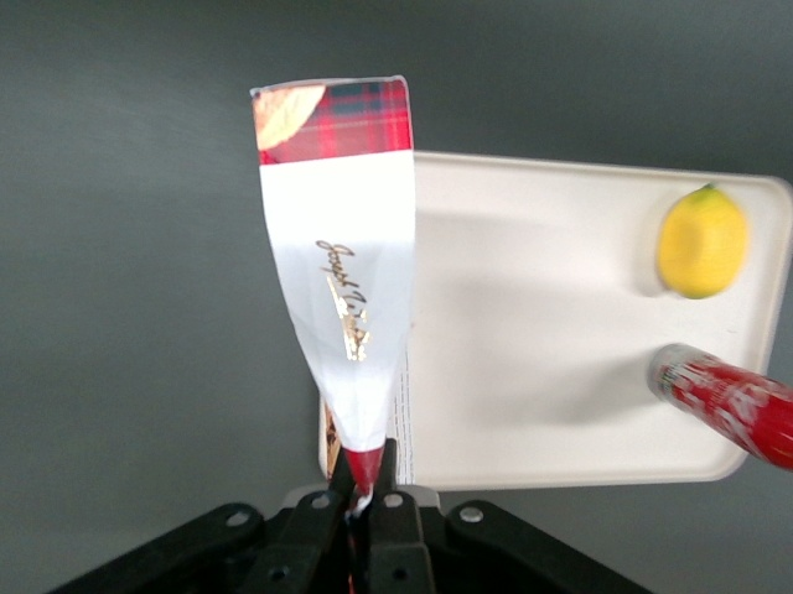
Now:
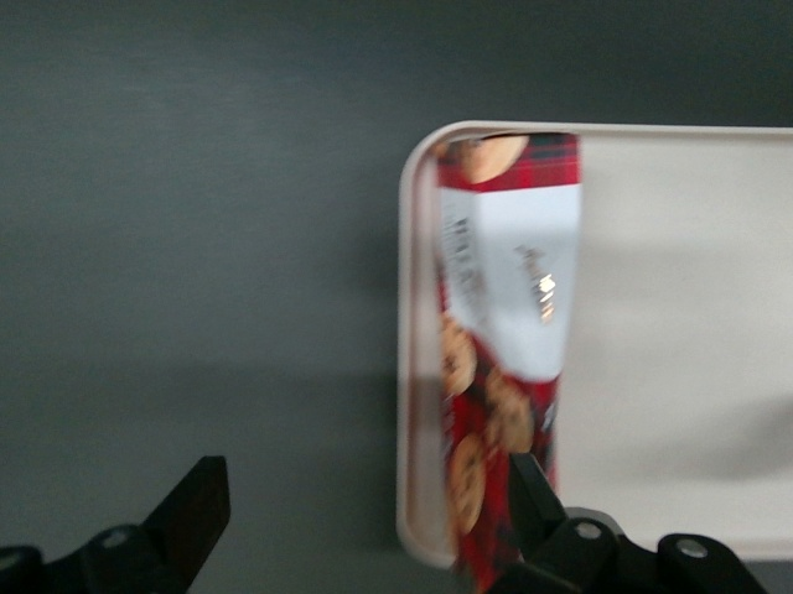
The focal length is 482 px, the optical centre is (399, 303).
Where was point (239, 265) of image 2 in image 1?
[196, 248]
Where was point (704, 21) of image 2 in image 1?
[539, 88]
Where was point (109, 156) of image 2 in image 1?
[95, 159]
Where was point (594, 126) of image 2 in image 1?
[464, 156]
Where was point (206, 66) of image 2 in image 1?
[176, 96]
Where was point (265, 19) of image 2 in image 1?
[223, 65]
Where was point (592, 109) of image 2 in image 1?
[464, 144]
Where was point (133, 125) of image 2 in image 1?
[116, 137]
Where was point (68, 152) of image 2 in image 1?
[62, 155]
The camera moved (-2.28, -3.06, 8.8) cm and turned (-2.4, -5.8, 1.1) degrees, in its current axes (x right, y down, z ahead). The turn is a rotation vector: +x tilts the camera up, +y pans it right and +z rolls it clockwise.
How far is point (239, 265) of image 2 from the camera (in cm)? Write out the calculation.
Same point in image 1: (196, 248)
Lens distortion: small
Corrected for the turn = (196, 248) rotated by (2.4, 5.8, -1.1) degrees = (249, 233)
Shift in y = 233 - 265 = -32 px
Pixels from centre = 233 - 303 = -70 px
Depth = (focal length · move down - pixels from centre · move ahead) / shift = (482 · (-3.06) - (-70) · 8.8) / (-32) = (-1474.92 - (-616)) / (-32) = -858.92 / (-32) = 26.8 cm
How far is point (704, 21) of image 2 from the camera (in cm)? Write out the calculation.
Same point in image 1: (539, 88)
Lens distortion: small
Corrected for the turn = (539, 88) rotated by (2.4, 5.8, -1.1) degrees = (593, 52)
Shift in x = 593 - 704 = -111 px
Pixels from centre = 593 - 399 = 194 px
Depth = (focal length · move right - pixels from centre · move ahead) / shift = (482 · (-2.28) - 194 · 8.8) / (-111) = (-1098.96 - 1707.2) / (-111) = -2806.16 / (-111) = 25.3 cm
